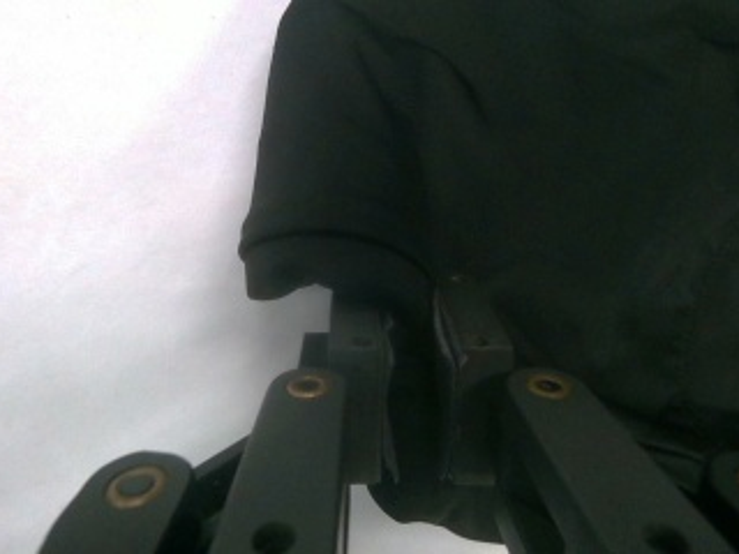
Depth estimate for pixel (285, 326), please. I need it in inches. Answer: about 4.8 inches
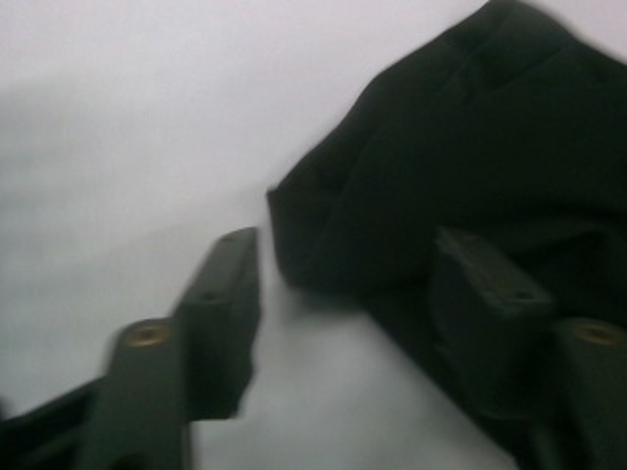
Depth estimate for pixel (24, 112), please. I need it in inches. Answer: about 5.8 inches
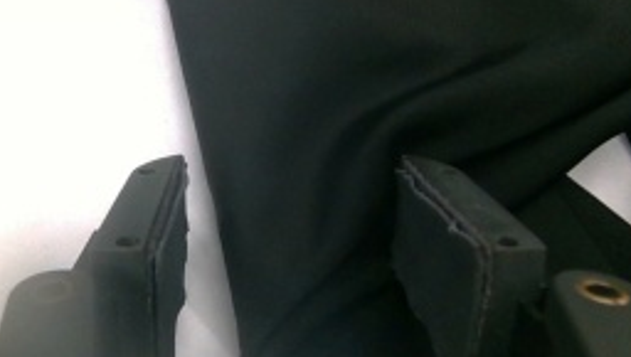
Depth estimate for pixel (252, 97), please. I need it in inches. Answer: about 4.4 inches
